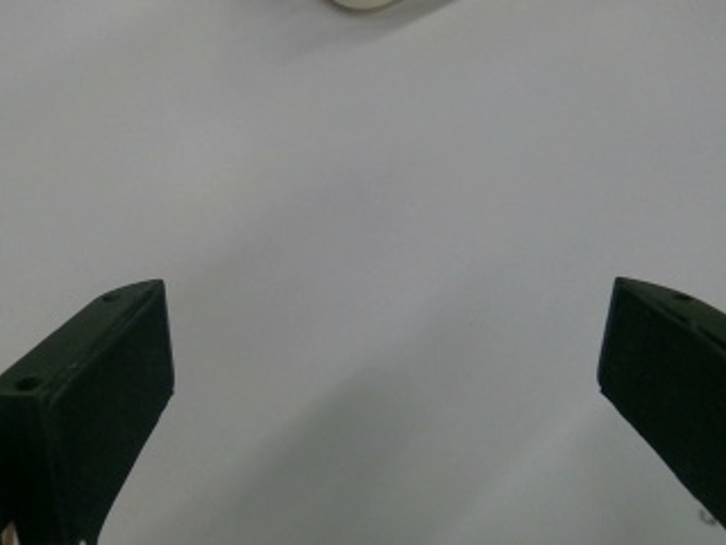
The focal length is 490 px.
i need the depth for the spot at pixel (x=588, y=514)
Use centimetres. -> 13.4 cm
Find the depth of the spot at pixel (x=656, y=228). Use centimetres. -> 18.5 cm
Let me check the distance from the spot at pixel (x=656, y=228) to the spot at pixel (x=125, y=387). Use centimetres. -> 18.4 cm
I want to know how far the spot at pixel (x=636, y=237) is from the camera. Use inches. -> 7.2 in
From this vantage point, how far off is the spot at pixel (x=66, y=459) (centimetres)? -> 6.1 cm
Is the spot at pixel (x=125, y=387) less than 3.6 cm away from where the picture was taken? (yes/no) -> No
